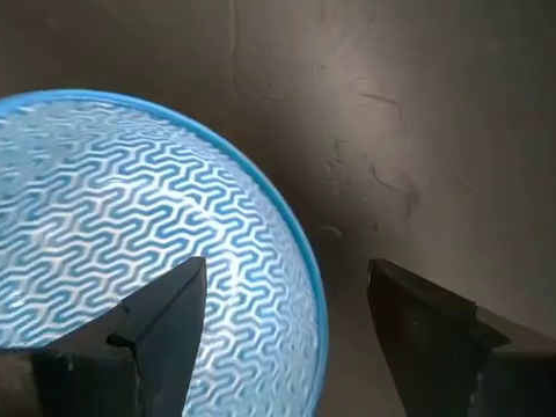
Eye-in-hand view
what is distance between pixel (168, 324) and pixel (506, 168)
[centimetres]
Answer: 13.8 centimetres
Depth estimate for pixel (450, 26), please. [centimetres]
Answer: 15.0 centimetres
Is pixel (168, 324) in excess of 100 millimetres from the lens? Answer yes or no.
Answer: no
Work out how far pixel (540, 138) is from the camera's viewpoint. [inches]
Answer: 5.8 inches
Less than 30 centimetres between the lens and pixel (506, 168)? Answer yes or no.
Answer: yes
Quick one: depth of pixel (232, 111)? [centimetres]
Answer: 15.5 centimetres
